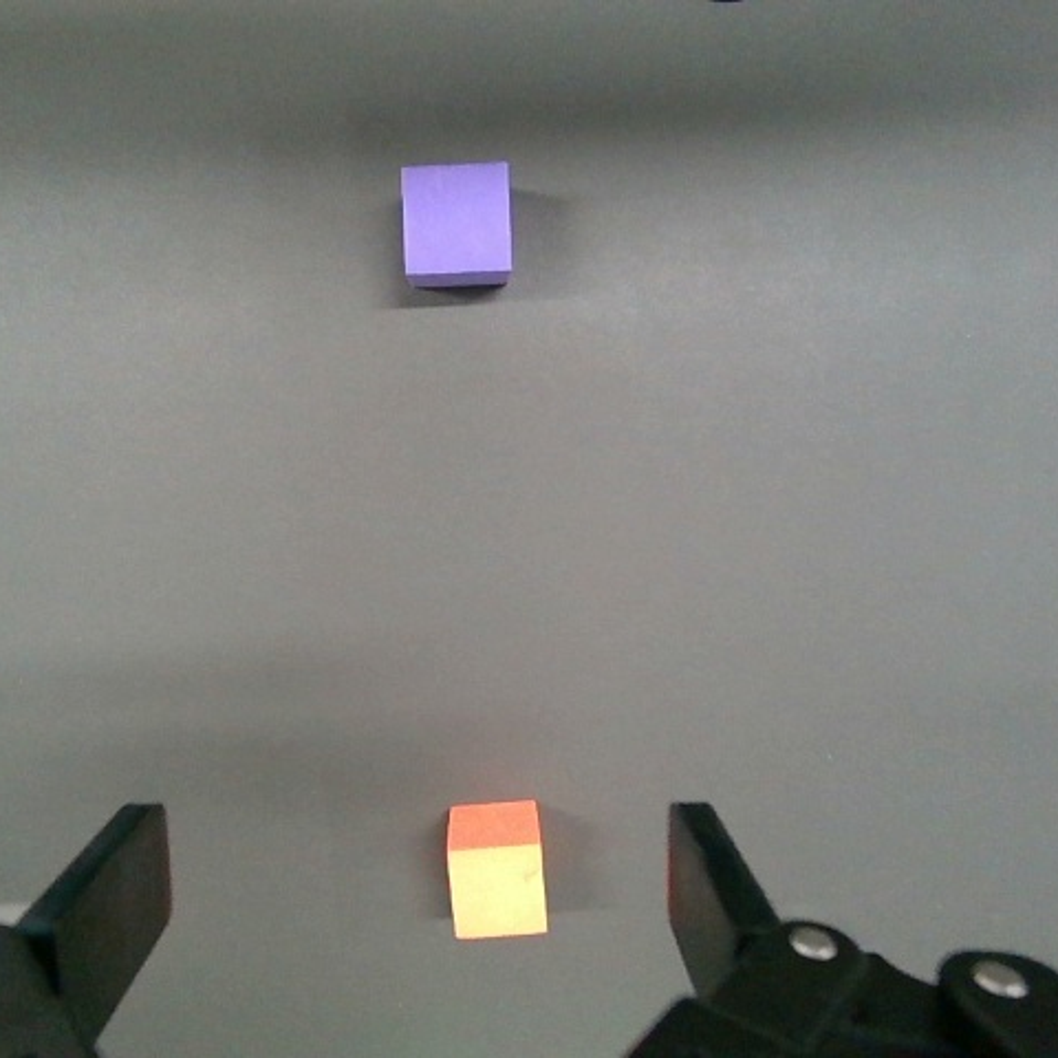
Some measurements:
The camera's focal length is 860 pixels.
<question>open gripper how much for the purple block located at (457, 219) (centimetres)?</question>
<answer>6.3</answer>
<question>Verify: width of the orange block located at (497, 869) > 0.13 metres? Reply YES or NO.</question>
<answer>NO</answer>
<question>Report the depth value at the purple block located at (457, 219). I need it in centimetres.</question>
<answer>48.8</answer>
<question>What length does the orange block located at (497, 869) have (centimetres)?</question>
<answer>8.4</answer>
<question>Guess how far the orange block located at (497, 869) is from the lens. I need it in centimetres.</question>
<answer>53.7</answer>
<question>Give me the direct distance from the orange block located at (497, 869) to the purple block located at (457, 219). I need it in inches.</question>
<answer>15.6</answer>
